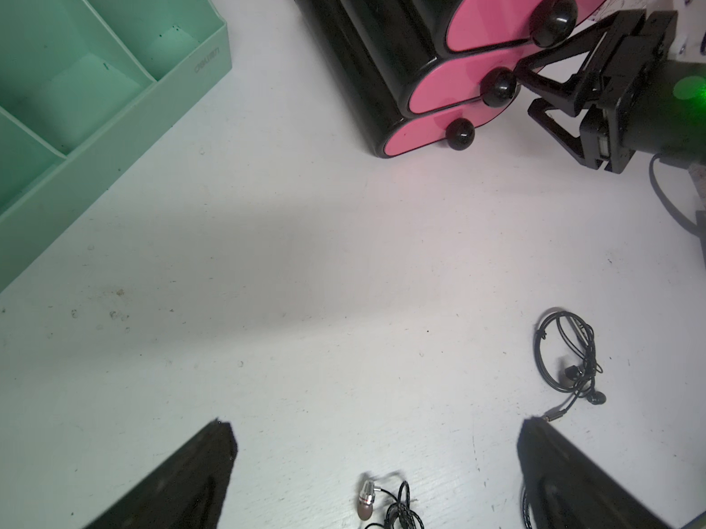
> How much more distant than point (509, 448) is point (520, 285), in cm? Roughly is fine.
roughly 5 centimetres
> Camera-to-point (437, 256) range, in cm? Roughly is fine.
roughly 31 centimetres
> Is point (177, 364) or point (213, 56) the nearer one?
point (177, 364)
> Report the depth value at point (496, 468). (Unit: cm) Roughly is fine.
roughly 27 centimetres
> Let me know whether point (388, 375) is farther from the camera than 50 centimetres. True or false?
false
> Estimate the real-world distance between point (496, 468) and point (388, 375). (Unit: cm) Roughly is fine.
roughly 13 centimetres
